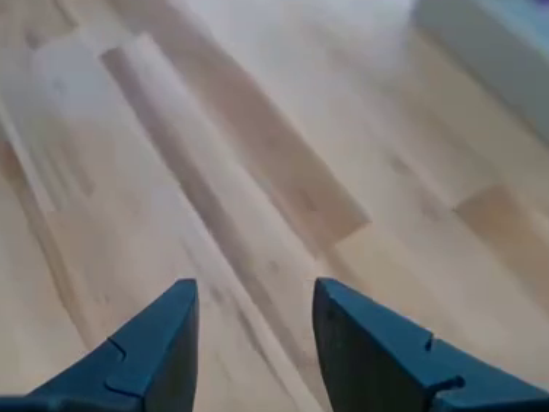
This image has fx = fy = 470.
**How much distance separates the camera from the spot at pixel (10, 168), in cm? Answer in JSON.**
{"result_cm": 31.4}

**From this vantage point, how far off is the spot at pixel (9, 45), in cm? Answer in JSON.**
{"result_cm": 36.8}

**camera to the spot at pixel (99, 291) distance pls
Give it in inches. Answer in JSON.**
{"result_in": 10.8}

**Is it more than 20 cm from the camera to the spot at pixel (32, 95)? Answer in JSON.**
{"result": true}

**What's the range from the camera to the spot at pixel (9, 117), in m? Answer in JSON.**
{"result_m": 0.335}

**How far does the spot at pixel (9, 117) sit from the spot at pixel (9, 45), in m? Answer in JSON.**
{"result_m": 0.076}

